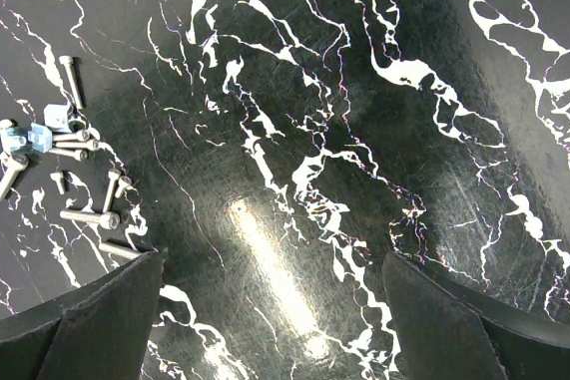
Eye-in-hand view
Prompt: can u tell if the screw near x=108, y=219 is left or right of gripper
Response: left

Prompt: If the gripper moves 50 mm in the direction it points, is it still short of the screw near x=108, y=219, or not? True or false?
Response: true

